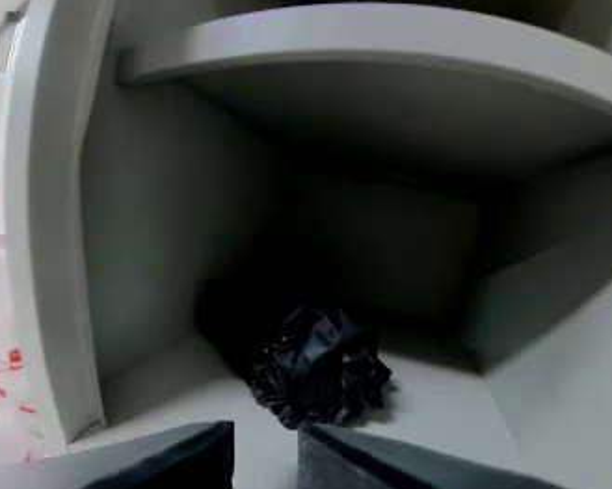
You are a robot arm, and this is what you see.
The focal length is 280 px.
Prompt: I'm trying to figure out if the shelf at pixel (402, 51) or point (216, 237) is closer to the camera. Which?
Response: The shelf at pixel (402, 51) is nearer the lens.

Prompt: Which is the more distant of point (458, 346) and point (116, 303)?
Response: It's point (458, 346).

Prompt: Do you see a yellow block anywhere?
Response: No

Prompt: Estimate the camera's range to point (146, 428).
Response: Maybe 11.7 cm.

